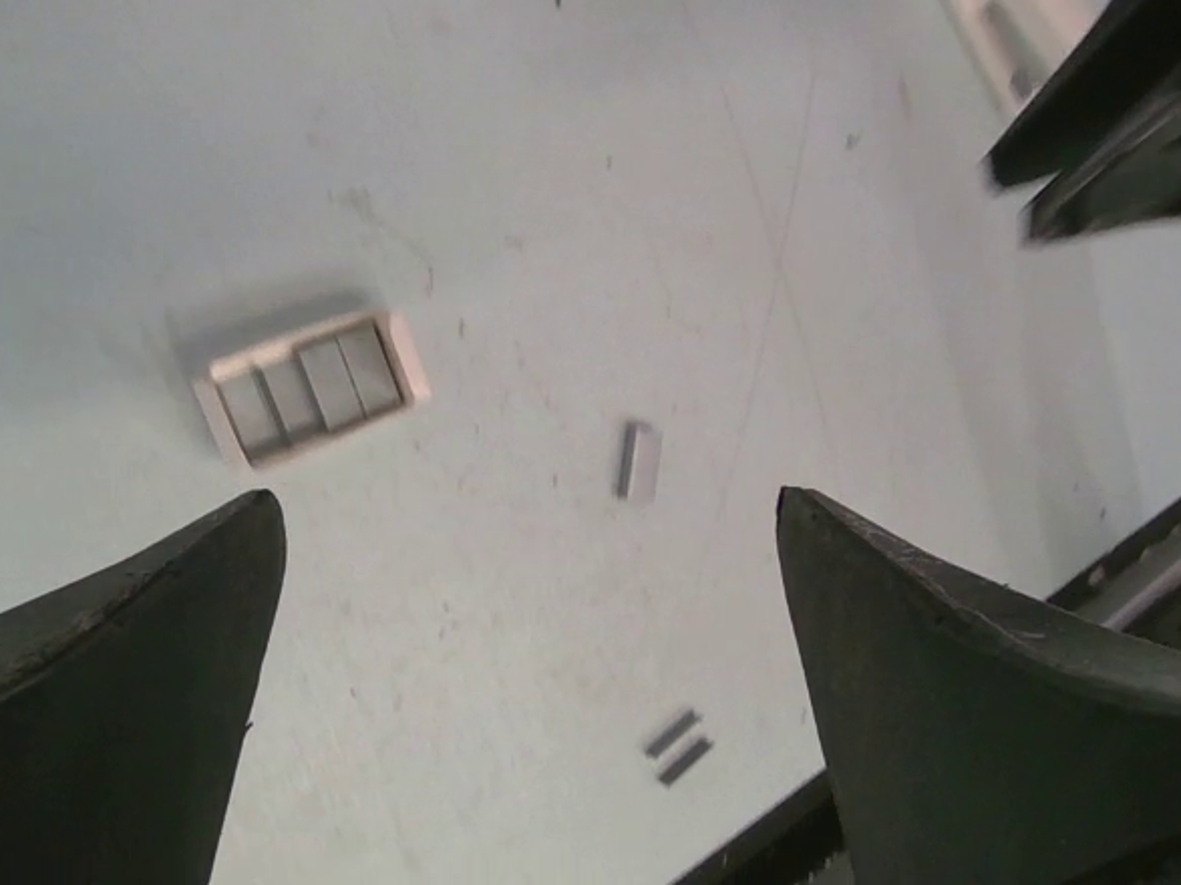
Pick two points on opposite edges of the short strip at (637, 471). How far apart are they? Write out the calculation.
Physical size ~ 3.1 cm
Edges: (633, 502), (644, 420)
Size in pixels = sqrt((644 - 633)**2 + (502 - 420)**2) = 83 px
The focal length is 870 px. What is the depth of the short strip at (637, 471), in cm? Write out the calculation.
Depth = focal length * physical size / size in pixels = 870 * 3.1 / 83 = 32.5 cm
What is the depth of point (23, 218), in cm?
23.0
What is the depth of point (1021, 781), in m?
0.074
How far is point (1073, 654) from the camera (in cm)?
7.7
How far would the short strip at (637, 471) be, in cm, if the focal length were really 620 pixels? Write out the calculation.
Depth = focal length * physical size / size in pixels = 620 * 3.1 / 83 = 23.2 cm
